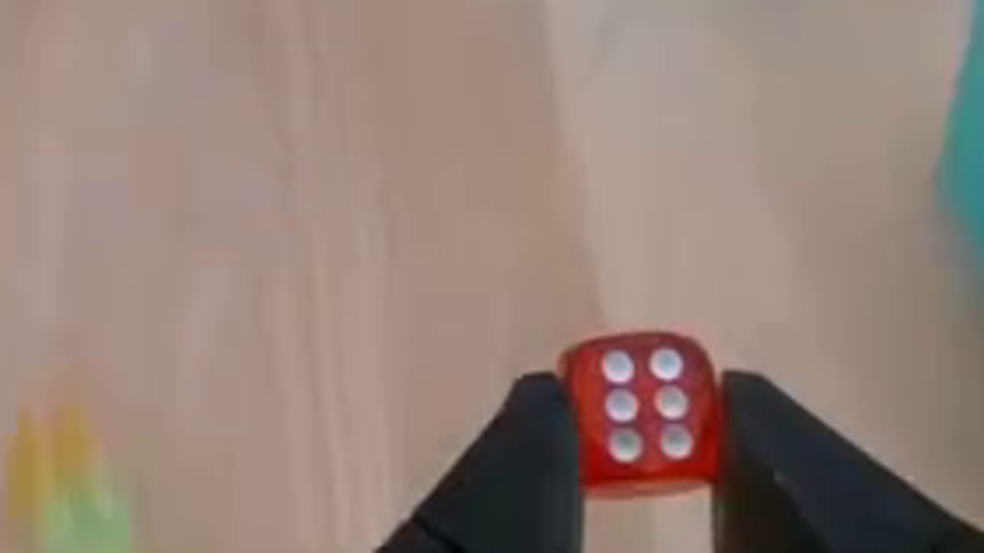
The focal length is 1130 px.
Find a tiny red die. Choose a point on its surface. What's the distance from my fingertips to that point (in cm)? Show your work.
Where the fingertips would meet: pixel (638, 420), depth ~ 10.9 cm
Tiny red die: pixel (635, 376), depth ~ 10.2 cm
Forward = object depth - fingertip depth = 10.2 - 10.9 = -0.7 cm
Right of the fingertips ~ -0.1 cm
Down from the fingertips ~ -0.5 cm
Distance = sqrt(forward**2 + right**2 + down**2) = sqrt((-0.7)**2 + (-0.1)**2 + (-0.5)**2) = 0.9 cm
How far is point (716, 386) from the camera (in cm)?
10.3
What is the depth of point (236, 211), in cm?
26.3
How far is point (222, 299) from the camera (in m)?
0.244
